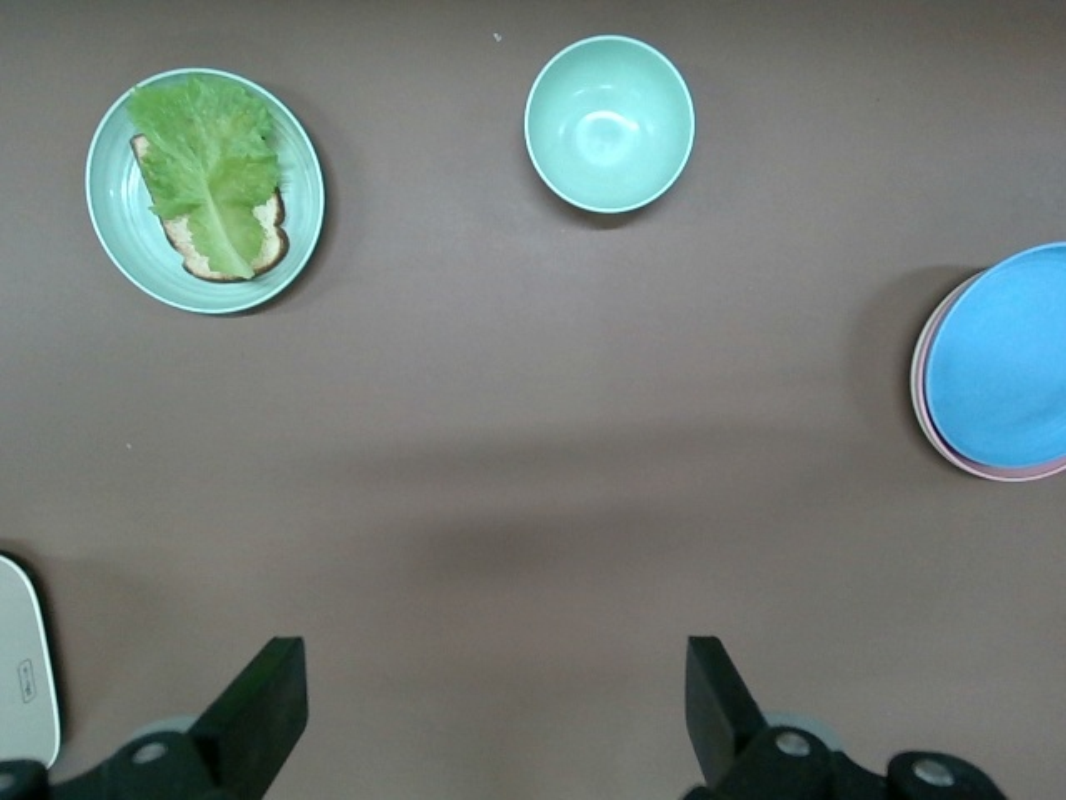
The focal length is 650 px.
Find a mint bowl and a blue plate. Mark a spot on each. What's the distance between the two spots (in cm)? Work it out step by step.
Mint bowl: at (608, 107), depth ≈ 54.6 cm
Blue plate: at (996, 354), depth ≈ 57.9 cm
Gap across the image ≈ 41.1 cm
Depth gap = 57.9 - 54.6 = 3.3 cm
Distance = sqrt(gap across the image^2 + depth gap^2) = sqrt(41.1^2 + 3.3^2) = 41.2 cm
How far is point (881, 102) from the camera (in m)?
0.56
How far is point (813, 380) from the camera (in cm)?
59.0
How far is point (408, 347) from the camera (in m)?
0.58
